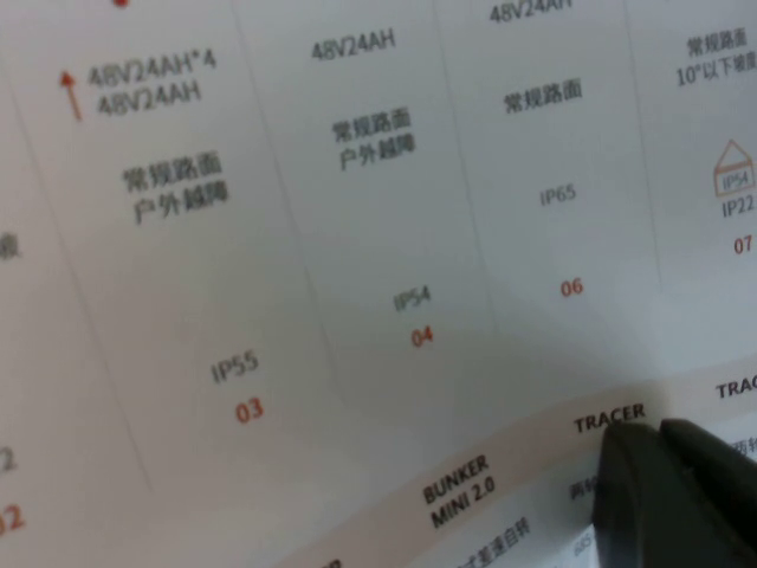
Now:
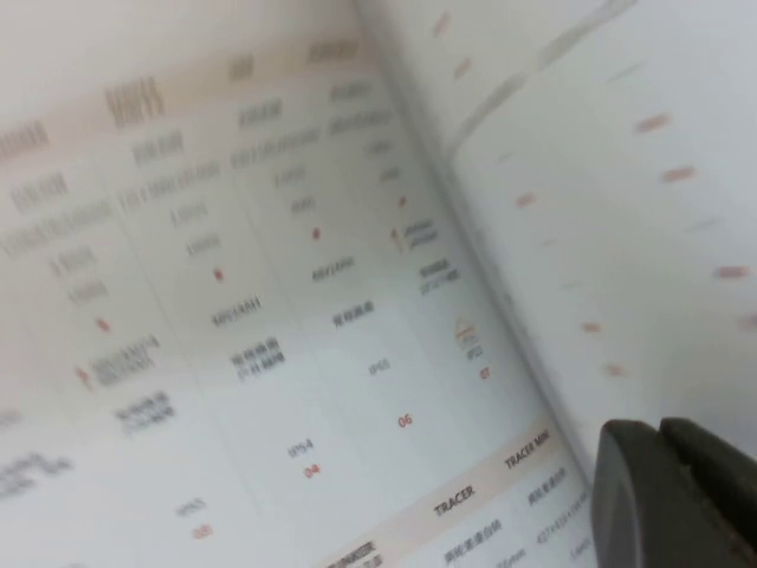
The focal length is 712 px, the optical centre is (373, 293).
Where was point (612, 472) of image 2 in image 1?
on the gripper
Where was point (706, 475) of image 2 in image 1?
on the gripper
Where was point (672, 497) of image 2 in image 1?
on the gripper
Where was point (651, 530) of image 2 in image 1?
on the gripper
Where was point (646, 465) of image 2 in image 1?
on the gripper
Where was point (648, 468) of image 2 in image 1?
on the gripper
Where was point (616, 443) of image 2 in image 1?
on the gripper
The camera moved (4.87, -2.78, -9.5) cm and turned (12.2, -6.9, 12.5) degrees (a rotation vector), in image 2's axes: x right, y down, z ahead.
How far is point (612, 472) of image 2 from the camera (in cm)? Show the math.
In image 1: it moves with the camera, so can't triangulate
Depth ≈ 10.8 cm
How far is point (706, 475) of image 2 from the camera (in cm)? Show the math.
In image 1: it moves with the camera, so can't triangulate
Depth ≈ 9.2 cm
